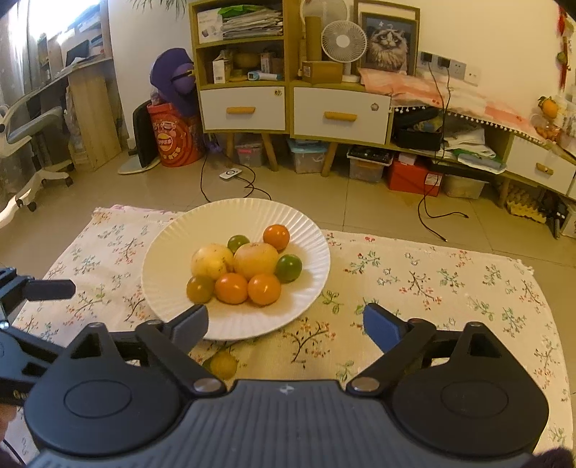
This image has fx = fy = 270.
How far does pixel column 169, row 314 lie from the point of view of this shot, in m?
About 0.236 meters.
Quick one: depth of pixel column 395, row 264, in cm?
About 32.4 centimeters.
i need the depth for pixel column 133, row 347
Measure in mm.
About 74 millimeters.
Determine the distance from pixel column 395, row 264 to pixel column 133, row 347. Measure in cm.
About 31.6 centimeters.
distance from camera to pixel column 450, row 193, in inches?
About 39.8 inches.
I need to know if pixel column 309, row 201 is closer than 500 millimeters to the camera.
No.
